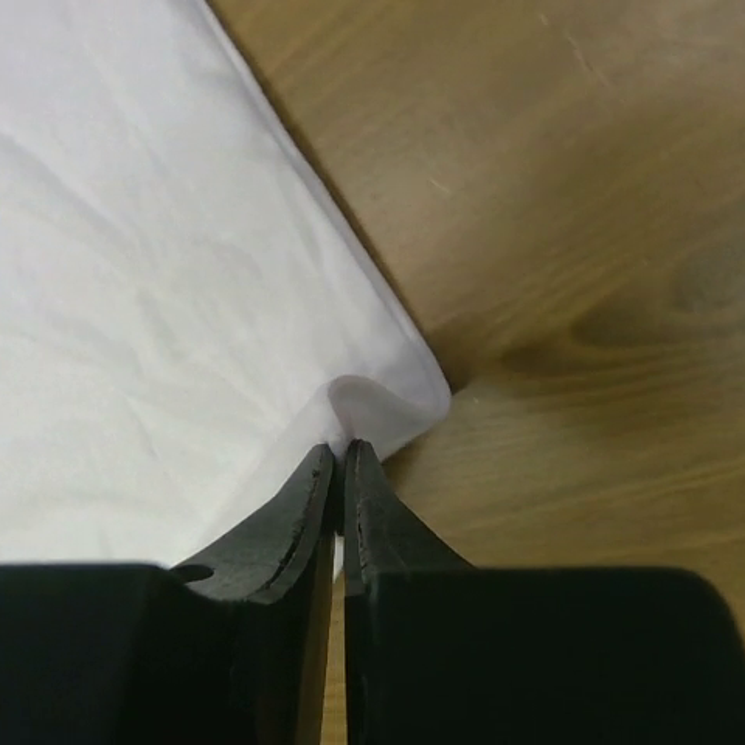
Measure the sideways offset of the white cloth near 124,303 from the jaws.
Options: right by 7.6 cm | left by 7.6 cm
left by 7.6 cm
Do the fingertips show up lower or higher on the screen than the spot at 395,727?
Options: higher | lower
higher
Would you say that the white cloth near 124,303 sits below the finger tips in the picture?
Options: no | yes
no
